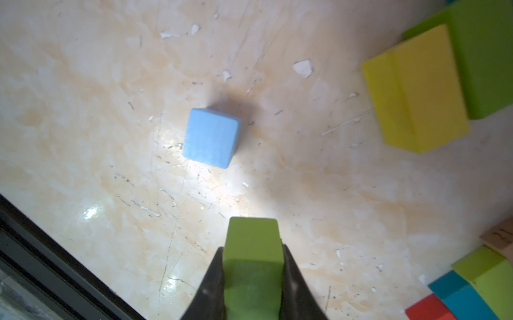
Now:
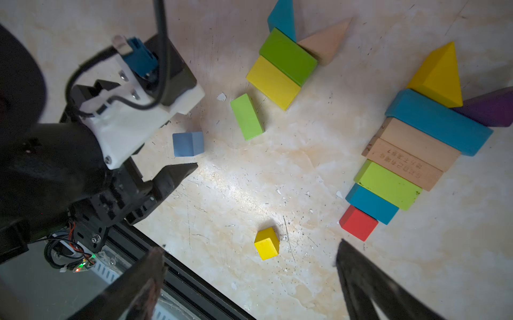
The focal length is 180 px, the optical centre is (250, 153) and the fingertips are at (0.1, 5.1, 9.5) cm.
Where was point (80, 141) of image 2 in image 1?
out of view
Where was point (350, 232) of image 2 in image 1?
out of view
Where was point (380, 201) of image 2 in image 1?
[488, 314]
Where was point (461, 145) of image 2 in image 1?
out of view
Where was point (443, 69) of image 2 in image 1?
out of view
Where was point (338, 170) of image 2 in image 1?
[438, 247]
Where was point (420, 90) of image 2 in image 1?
out of view
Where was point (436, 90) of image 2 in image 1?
out of view
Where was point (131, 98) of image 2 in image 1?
out of view
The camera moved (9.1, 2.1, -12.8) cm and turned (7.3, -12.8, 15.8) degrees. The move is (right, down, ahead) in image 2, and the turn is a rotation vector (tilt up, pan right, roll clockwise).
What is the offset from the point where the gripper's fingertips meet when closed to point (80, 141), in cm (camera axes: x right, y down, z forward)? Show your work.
Same point in image 1: out of view, so can't triangulate
Depth by eye ~ 12.8 cm
Right of the camera = (x - centre x) * depth / focal length = (80 - 250) * 12.8 / 180 = -12.1 cm
Down from the camera = (y - centre y) * depth / focal length = (141 - 153) * 12.8 / 180 = -0.9 cm
Offset = (right, down, depth) - fingertips = (-12.1, -0.9, 12.8) - (0.1, 5.1, 9.5) = (-12.2, -6.0, 3.3) cm
Would the fingertips close on that exact spot? no
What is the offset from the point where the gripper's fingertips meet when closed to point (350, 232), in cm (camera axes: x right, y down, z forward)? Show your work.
Same point in image 1: out of view, so can't triangulate
Depth by eye ~ 22.4 cm
Right of the camera ~ 12.5 cm
Down from the camera ~ 9.1 cm
Offset = (right, down, depth) - fingertips = (12.5, 9.1, 22.4) - (0.1, 5.1, 9.5) = (12.4, 4.0, 12.9) cm
Would the fingertips close on that exact spot? no
